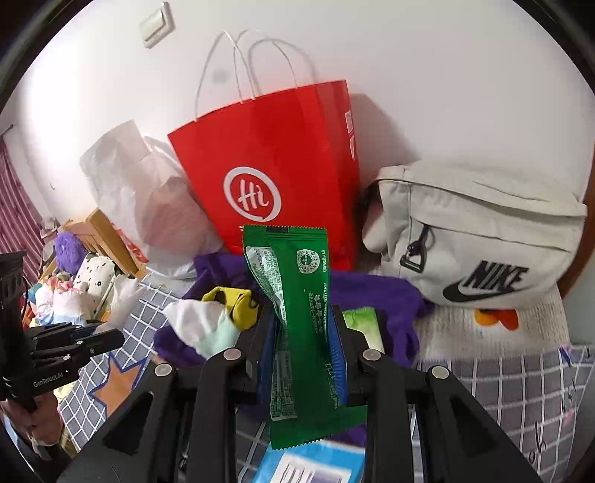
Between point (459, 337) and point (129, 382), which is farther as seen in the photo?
point (129, 382)

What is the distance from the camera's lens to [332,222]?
0.907 ft

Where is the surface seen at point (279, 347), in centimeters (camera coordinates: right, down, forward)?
(-1.1, 4.5, 10.3)

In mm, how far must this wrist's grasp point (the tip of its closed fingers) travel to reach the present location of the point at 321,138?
168

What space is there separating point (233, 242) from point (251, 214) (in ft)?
0.315

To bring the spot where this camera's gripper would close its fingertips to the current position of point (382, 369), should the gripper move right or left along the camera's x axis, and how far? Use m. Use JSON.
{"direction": "right", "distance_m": 0.027}

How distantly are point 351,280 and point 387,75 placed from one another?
0.289 meters

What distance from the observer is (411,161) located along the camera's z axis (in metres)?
0.295

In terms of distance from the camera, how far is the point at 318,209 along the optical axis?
268mm

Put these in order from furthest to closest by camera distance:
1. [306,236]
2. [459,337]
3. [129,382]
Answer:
[129,382] > [459,337] > [306,236]

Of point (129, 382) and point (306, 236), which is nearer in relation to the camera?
point (306, 236)

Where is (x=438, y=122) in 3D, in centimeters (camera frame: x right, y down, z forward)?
(18.9, -18.1, 23.9)

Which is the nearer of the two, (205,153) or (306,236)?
(306,236)

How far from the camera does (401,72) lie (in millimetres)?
209

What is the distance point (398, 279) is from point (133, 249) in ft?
1.488

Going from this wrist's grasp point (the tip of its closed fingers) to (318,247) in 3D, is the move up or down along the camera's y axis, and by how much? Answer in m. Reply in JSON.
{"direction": "up", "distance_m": 0.040}

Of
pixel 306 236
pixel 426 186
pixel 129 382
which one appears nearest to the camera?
pixel 306 236

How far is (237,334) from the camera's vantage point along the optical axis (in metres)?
0.285

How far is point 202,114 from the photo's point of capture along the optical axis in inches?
13.22

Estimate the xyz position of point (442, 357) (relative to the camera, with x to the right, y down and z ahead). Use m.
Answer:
(0.172, 0.129, 0.223)

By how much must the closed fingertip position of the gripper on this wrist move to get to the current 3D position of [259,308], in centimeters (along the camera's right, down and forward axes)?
(-6.5, 4.7, 20.3)

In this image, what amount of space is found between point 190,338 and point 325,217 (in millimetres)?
243

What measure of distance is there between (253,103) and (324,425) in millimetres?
267

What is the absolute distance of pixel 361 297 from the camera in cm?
30.1

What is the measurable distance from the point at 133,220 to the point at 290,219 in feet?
0.841

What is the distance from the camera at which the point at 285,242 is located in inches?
4.89

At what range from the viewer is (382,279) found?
11.36 inches
